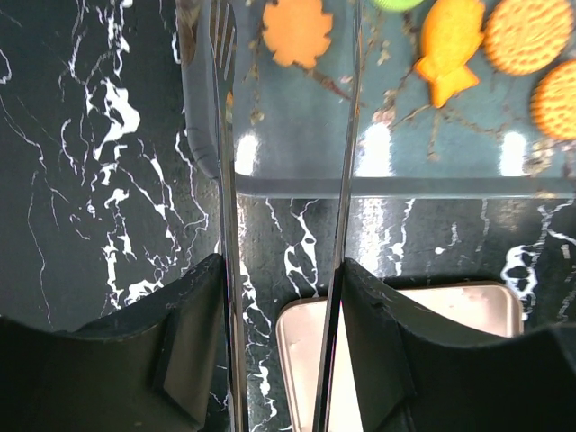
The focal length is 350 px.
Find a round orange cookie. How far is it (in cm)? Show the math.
Location: (554, 94)
Edge pixels: (553, 70), (553, 137)
Apparent size = 137 - 70 = 67 px
Real size ≈ 4.0 cm
Distance = focal length * real size / apparent size = 350 * 4.0 / 67 = 20.9 cm
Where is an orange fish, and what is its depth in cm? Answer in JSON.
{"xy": [453, 35], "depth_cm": 20.4}
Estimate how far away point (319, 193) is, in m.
0.239
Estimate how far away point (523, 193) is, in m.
0.229
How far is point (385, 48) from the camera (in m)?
0.223
